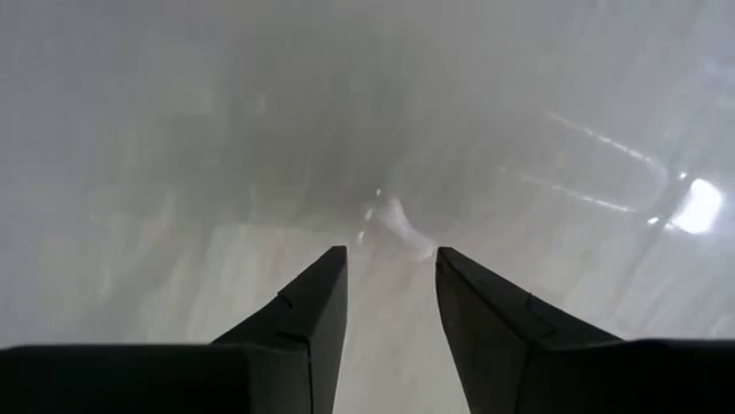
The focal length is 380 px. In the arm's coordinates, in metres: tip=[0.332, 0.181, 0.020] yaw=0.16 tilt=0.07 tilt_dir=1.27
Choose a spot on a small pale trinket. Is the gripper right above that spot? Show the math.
Small pale trinket: pixel (391, 216)
Spot straight below the gripper: (394, 243)
Offset right in the image ≈ -0.001 m
Offset up in the image ≈ 0.010 m
Image right, in the arm's axes = (cos(yaw), sin(yaw)) = (cos(0.16), sin(0.16)) = (0.987, 0.159)
Image up, in the arm's axes = (-sin(yaw), cos(yaw)) = (-0.159, 0.987)
Move = offset right · image right + offset up · image up = -0.001 · (0.987, 0.159) + 0.010 · (-0.159, 0.987) = (-0.003, 0.010) m
Target = tip + move = (0.332, 0.181) + (-0.003, 0.010) = (0.329, 0.191) m
Distance to move = √((-0.003)² + 0.010²) = 0.010 m
Lined up (within 0.02 m)? 0.010 < 0.02, so yes
